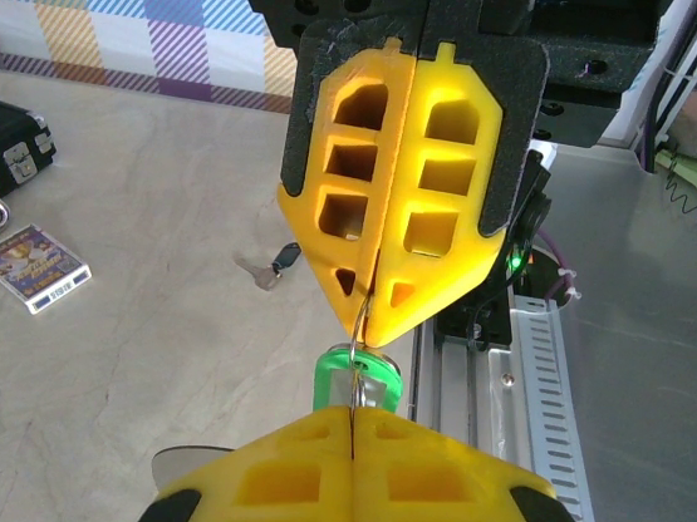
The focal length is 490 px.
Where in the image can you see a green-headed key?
(358, 380)

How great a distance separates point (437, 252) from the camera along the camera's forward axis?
0.108m

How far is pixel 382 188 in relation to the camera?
0.335 feet

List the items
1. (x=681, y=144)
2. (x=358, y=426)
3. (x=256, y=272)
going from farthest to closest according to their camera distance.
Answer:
(x=681, y=144) > (x=256, y=272) > (x=358, y=426)

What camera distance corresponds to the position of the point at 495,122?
0.319 feet

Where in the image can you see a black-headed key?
[285,256]

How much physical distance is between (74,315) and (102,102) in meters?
0.380

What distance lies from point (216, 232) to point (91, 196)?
15.4cm

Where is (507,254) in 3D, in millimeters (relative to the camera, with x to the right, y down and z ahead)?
(145, -6, 448)

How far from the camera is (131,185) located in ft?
1.850

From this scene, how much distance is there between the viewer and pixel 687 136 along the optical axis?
0.670 m

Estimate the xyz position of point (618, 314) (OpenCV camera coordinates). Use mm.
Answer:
(269, 53, 490)

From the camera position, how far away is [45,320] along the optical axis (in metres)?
0.428

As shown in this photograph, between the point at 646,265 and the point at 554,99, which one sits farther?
the point at 646,265

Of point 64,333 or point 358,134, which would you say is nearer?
point 358,134

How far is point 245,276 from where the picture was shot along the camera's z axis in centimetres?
48.4

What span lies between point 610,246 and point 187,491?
59.0 cm

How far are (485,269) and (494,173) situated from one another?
2.0cm

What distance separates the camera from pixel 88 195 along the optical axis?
0.545 m
